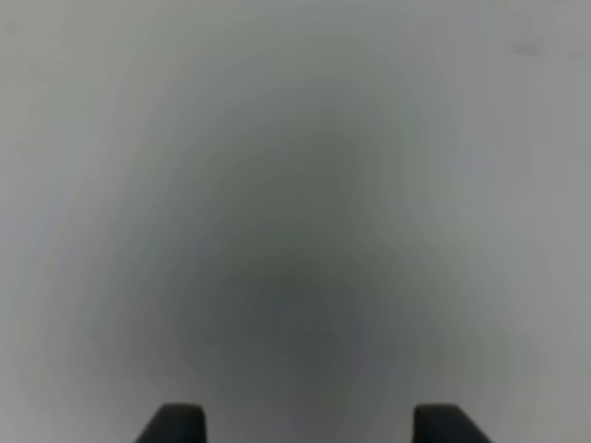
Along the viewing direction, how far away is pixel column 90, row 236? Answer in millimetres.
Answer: about 339 mm
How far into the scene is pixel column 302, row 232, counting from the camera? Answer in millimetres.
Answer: about 343 mm
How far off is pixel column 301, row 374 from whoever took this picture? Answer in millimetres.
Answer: about 327 mm
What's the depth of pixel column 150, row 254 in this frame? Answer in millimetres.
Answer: about 338 mm
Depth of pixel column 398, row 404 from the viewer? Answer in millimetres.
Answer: about 325 mm
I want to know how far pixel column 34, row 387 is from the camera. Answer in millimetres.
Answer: about 322 mm
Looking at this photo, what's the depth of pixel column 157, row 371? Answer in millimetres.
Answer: about 325 mm
